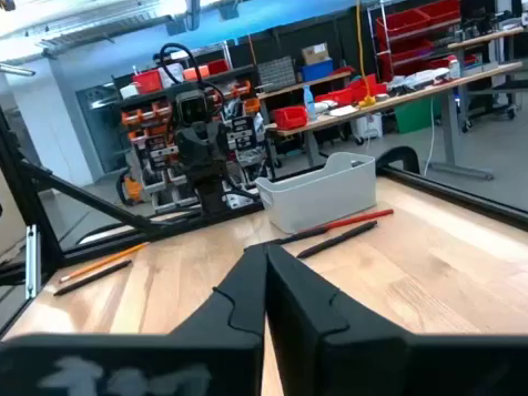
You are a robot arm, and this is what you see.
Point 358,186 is 0.043 metres above the tabletop.
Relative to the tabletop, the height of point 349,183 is 0.053 metres.
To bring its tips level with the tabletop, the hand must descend 0.204 metres.
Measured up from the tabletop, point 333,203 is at 0.029 metres.
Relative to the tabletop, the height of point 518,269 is 0.000 metres.
